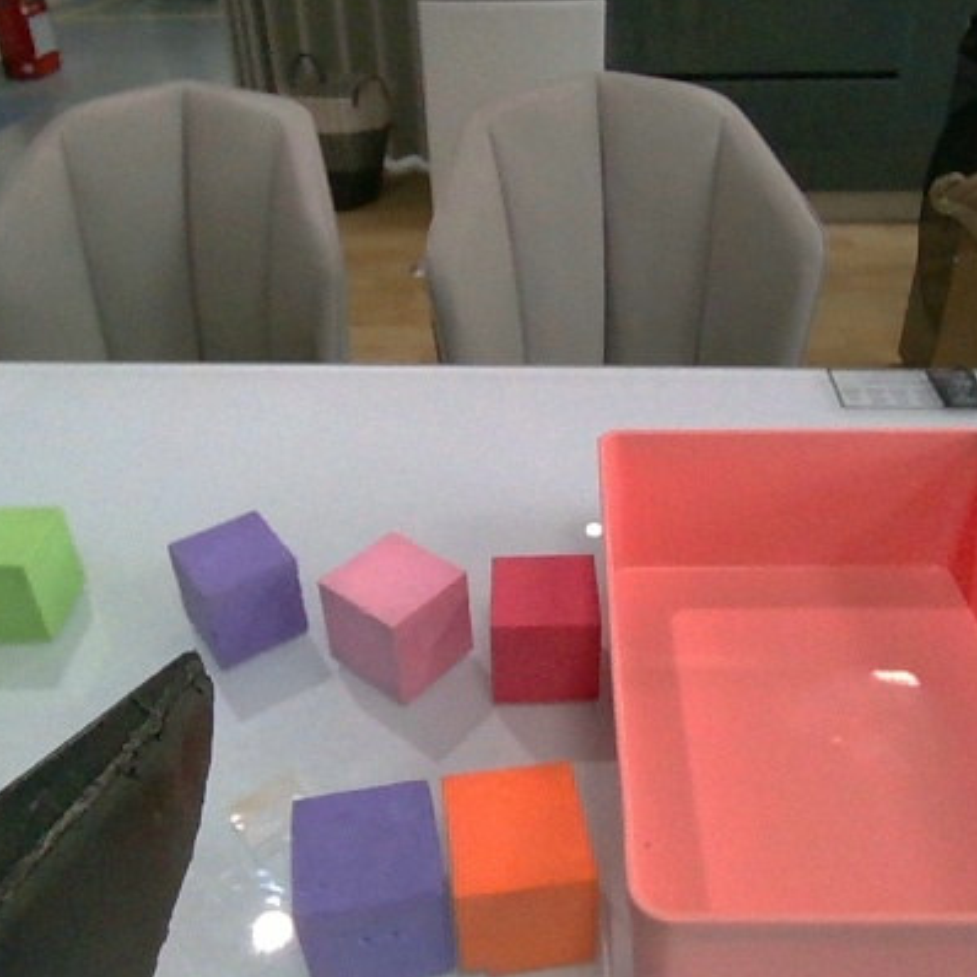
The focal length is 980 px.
Supposing the image were spun a quarter turn four times, would the purple block at (369,882) lie to the left or right of the orange block at (521,857)?

left

If the orange block at (521,857) stays put and the purple block at (369,882) is nudged so they separate, which way is the purple block at (369,882) nudged, left or right, as the camera sees it?

left

